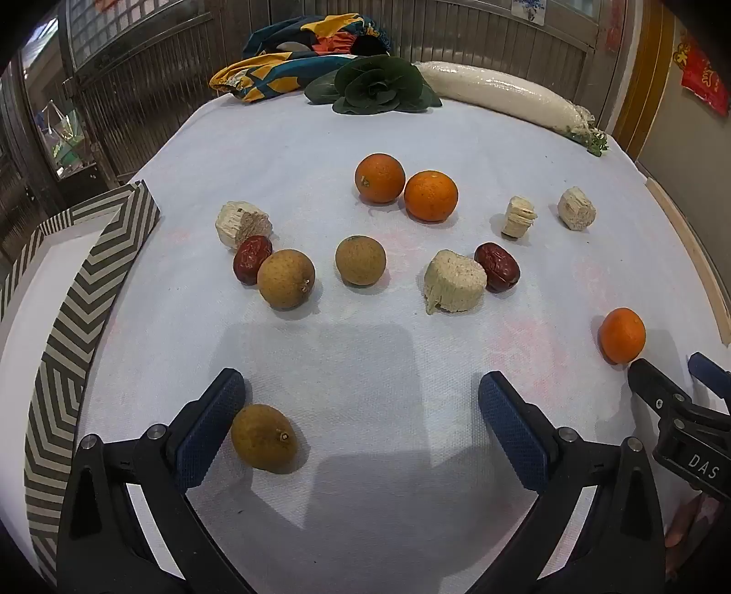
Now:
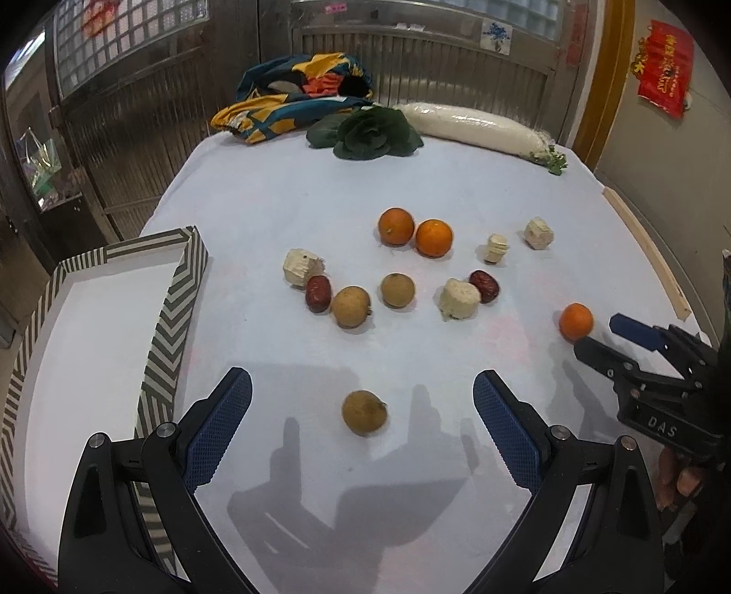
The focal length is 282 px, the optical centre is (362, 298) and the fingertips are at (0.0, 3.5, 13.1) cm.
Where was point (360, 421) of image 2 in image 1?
[246, 452]
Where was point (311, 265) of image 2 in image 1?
[248, 222]
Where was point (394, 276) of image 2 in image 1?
[354, 239]
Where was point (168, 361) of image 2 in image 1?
[81, 331]
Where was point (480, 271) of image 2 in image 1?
[492, 244]
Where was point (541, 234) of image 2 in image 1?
[580, 208]
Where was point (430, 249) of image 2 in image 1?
[422, 210]
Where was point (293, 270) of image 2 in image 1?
[224, 227]
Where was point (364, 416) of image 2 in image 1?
[250, 446]
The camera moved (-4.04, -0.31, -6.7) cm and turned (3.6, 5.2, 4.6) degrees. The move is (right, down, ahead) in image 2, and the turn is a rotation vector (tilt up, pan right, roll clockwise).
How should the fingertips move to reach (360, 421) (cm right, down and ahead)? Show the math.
Match in image 1: (246, 452)
Lens distortion: too large to triangulate
Depth: about 14.1 cm
Right of the camera: about -0.1 cm
Down from the camera: about 6.6 cm
Offset = (right, down, depth) - fingertips = (-0.1, 6.6, 14.1) - (0.0, 3.5, 13.1) = (-0.1, 3.1, 1.0) cm
Would the fingertips close on that exact spot? no
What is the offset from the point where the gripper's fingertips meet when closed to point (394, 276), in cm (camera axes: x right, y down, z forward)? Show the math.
Match in image 1: (354, 239)
Lens distortion: small
Corrected for the turn = (354, 239) rotated by (-3.6, -5.2, -4.6) degrees = (325, 259)
Shift in x = 325 - 394 = -69 px
Pixels from centre = 325 - 362 = -37 px
Depth = (focal length * move right - pixels from centre * move ahead) / shift = (282 * (-4.04) - (-37) * (-6.7)) / (-69) = (-1139.28 - 247.9) / (-69) = -1387.18 / (-69) = 20.1 cm
Right of the camera = (x - centre x) * depth / focal length = (394 - 362) * 20.1 / 282 = 2.3 cm
Down from the camera = (y - centre y) * depth / focal length = (276 - 298) * 20.1 / 282 = -1.6 cm
Offset = (right, down, depth) - fingertips = (2.3, -1.6, 20.1) - (0.0, 3.5, 13.1) = (2.3, -5.1, 7.0) cm
Would the fingertips close on that exact spot? no
